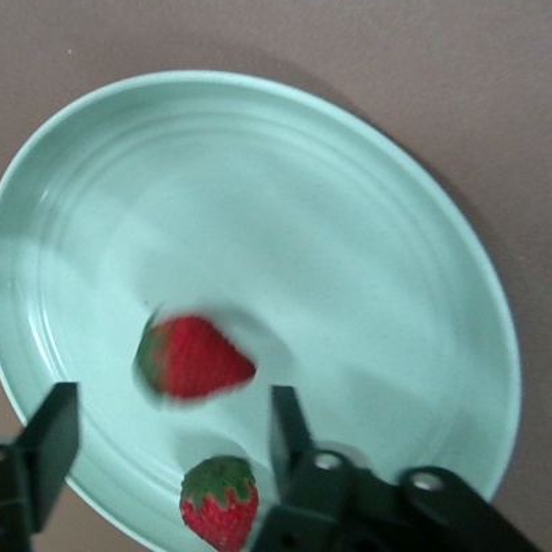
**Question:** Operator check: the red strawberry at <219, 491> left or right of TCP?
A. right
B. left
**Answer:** A.

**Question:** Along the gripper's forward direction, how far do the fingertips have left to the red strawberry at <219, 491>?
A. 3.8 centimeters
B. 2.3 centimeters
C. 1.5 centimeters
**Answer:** A.

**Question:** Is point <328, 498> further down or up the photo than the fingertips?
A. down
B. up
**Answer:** A.

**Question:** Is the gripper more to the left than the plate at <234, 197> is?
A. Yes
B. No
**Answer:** A.

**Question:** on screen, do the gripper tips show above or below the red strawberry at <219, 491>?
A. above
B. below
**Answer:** A.

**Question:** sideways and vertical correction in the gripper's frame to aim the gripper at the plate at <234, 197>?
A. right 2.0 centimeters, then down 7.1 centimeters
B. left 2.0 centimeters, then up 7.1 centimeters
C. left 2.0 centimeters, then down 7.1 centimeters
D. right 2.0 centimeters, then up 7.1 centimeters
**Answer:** D.

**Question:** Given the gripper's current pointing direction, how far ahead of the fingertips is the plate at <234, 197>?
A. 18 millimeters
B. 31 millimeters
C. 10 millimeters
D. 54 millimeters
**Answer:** B.

